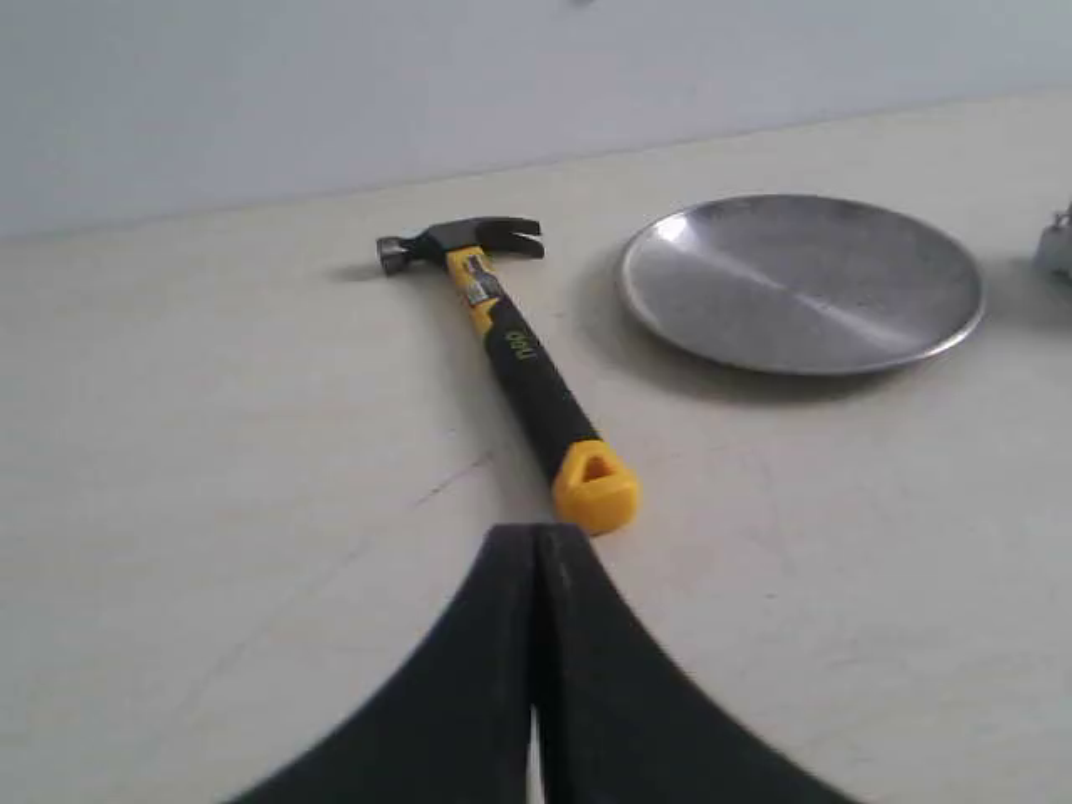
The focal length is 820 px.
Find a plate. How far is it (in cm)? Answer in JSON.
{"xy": [803, 282], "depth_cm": 49.6}
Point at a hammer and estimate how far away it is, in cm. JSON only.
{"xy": [511, 359], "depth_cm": 41.9}
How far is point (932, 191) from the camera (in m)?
0.58
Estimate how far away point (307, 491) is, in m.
0.41
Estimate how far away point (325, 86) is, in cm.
64.3
